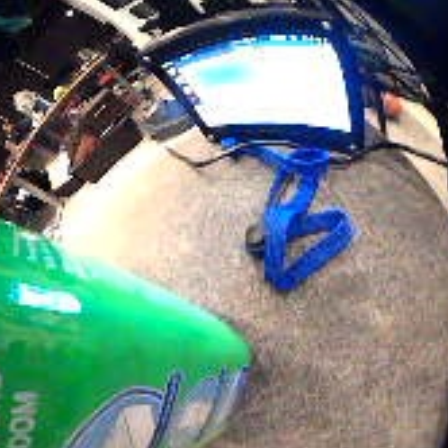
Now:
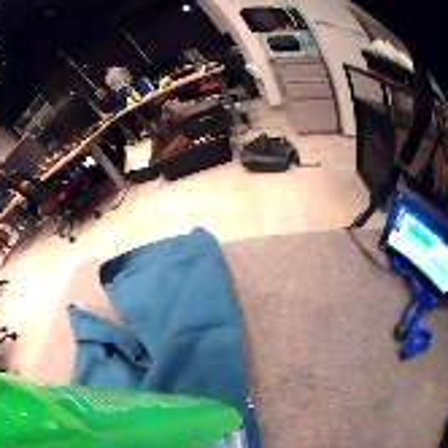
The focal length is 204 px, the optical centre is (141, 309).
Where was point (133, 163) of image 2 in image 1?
[57, 179]
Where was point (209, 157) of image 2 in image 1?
[122, 144]
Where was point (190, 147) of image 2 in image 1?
[98, 142]
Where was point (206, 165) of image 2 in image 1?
[120, 154]
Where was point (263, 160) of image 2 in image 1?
[166, 125]
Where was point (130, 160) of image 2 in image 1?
[54, 178]
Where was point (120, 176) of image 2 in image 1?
[51, 197]
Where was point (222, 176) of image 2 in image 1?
[137, 158]
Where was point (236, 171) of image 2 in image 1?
[147, 147]
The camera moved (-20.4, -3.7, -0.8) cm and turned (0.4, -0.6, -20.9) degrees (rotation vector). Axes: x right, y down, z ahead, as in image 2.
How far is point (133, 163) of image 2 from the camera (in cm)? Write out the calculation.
Match in image 1: (57, 179)
Lens distortion: too large to triangulate
Estimated depth: about 160.0 cm
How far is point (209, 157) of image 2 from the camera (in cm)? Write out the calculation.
Match in image 1: (122, 144)
Lens distortion: too large to triangulate
Estimated depth: about 119.1 cm
